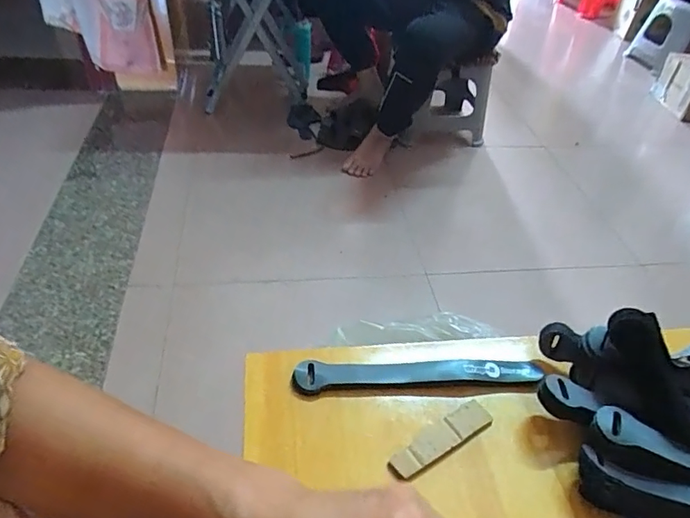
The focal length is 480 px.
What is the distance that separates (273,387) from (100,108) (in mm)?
1818

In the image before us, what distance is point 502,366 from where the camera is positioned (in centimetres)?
39.9

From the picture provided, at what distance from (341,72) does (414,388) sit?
6.291ft

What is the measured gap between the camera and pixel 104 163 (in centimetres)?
151.1

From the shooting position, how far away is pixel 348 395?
0.375m

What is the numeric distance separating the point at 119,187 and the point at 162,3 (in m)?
0.696

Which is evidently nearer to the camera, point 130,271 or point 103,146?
point 130,271

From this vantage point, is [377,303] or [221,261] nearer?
[377,303]

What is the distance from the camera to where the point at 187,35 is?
2374mm

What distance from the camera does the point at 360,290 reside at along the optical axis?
118.0 centimetres

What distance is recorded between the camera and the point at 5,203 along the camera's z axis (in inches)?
64.47

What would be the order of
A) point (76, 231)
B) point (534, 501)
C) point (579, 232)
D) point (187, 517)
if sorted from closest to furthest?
point (187, 517)
point (534, 501)
point (76, 231)
point (579, 232)

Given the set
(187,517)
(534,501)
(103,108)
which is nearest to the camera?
(187,517)

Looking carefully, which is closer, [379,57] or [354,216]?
[354,216]

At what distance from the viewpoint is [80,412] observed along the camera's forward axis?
0.283 m

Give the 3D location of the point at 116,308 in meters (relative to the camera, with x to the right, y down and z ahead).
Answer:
(-0.505, 0.110, 1.074)

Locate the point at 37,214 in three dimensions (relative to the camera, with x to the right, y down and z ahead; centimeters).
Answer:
(-105.5, -15.1, 166.5)

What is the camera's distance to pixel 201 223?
56.02 inches

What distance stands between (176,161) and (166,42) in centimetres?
48.3

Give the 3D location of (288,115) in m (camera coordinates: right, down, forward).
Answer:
(-0.217, -0.550, 1.860)

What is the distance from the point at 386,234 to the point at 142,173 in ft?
2.522

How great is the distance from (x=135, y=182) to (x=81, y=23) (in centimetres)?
58.9

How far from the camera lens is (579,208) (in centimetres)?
168.3
